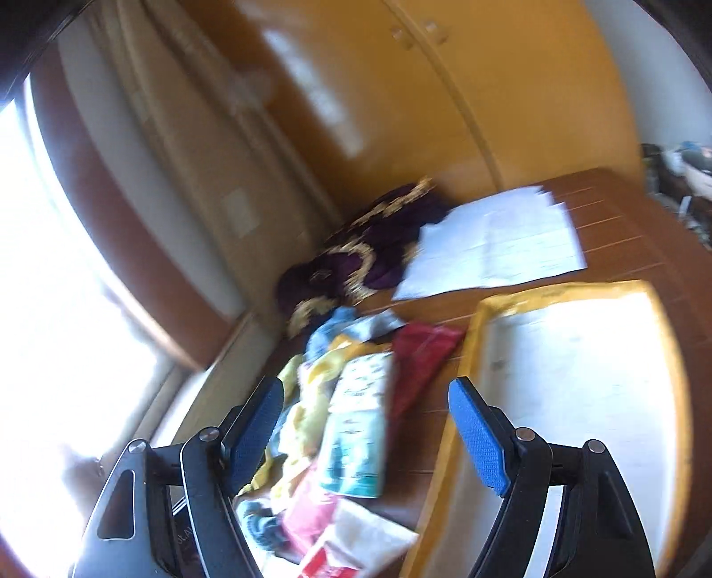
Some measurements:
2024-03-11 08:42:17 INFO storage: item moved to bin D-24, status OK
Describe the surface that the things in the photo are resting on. They are resting on a brown wooden surface with thin lines across it.
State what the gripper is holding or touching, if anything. The gripper is open and doesn't appear to be holding anything.
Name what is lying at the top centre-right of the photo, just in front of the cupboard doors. It is a few sheets of white paper.
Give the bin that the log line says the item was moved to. Bin D-24
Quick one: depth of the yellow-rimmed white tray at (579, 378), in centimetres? Roughly 17.2 centimeters
